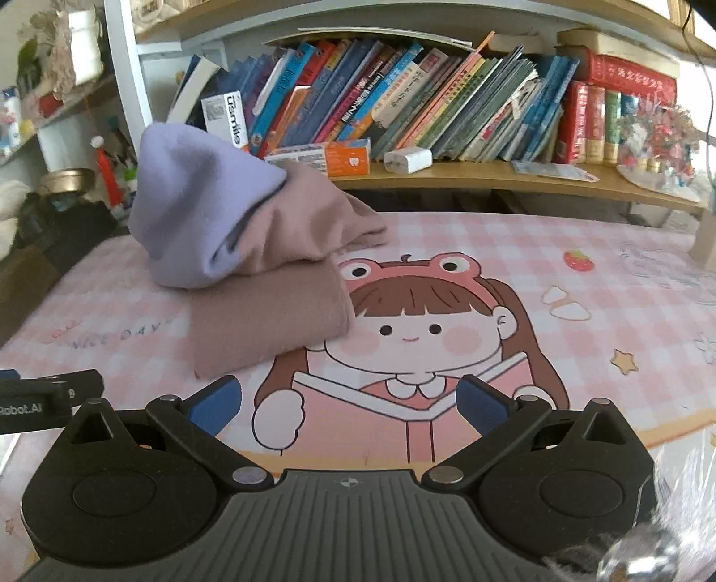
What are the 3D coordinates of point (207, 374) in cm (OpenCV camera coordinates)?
(-10.0, 5.3, 21.9)

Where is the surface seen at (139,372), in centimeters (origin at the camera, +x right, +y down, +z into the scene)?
(-17.7, 6.2, 24.1)

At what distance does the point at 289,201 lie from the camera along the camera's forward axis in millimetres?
309

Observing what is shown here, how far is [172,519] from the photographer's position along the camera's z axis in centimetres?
4.0

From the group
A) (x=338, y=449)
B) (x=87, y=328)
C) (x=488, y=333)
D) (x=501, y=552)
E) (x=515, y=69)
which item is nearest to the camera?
(x=501, y=552)

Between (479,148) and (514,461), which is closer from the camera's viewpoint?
(514,461)

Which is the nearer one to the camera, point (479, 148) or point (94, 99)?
point (479, 148)

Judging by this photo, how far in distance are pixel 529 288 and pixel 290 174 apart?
279mm

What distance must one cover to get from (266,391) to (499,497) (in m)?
0.19

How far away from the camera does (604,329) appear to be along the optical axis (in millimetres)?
214

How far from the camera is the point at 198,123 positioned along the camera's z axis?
0.42 meters

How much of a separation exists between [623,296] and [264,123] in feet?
1.69

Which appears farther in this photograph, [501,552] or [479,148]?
[479,148]

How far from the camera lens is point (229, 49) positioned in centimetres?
52.9

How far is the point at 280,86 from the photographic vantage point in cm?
41.1

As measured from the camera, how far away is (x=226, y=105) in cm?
38.6

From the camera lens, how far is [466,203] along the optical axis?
1.913ft

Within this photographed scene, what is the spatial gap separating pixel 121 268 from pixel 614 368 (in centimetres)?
57.4

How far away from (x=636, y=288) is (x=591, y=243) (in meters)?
0.09

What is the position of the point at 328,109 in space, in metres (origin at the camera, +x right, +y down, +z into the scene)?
(-0.028, -0.272, 0.425)

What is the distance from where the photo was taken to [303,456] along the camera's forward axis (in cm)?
17.5

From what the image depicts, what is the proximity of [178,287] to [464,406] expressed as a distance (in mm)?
303

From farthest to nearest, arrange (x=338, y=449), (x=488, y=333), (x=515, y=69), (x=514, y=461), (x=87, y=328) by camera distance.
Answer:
1. (x=515, y=69)
2. (x=87, y=328)
3. (x=488, y=333)
4. (x=338, y=449)
5. (x=514, y=461)
